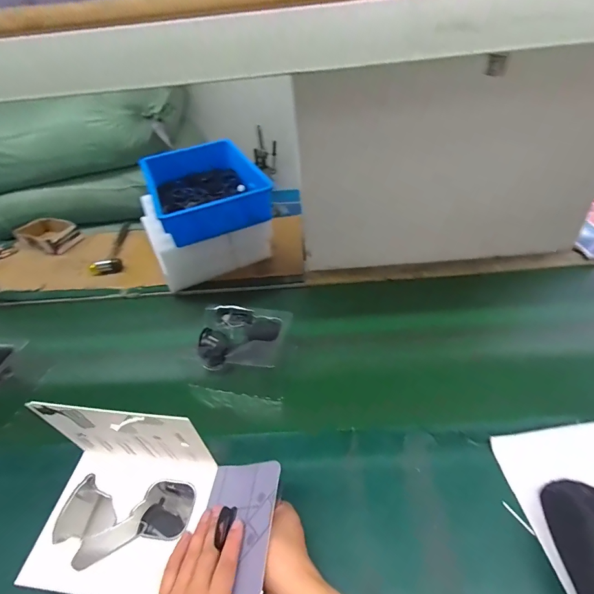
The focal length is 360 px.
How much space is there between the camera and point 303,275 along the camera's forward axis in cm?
92.9

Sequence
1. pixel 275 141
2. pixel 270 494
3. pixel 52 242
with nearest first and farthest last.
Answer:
pixel 270 494, pixel 52 242, pixel 275 141

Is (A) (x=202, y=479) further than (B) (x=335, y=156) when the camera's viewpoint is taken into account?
No

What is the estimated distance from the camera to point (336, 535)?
522 millimetres

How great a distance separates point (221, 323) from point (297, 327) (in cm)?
17.5

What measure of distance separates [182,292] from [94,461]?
50.7cm

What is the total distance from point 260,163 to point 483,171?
2272 millimetres

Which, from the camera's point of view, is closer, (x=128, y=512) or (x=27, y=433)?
(x=128, y=512)

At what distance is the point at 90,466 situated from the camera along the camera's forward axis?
0.492 meters

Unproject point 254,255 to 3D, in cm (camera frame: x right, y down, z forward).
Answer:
(-11.3, -10.9, 96.0)

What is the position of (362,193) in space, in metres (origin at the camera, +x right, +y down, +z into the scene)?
(0.143, -0.229, 0.796)

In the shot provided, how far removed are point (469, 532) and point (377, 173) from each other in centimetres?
65.4

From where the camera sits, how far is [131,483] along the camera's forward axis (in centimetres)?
48.1

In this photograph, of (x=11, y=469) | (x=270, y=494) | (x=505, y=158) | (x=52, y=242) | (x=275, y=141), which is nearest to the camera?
(x=270, y=494)

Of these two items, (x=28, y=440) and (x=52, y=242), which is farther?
(x=52, y=242)

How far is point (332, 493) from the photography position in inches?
21.65

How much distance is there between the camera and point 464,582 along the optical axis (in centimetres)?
45.5

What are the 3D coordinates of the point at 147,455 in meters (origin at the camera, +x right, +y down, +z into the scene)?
(-0.207, 0.219, 0.501)

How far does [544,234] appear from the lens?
0.828 metres

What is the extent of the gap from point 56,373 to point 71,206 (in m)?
1.496

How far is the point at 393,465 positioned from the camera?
1.837 feet

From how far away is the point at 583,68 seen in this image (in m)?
0.622

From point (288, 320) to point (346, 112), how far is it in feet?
1.374
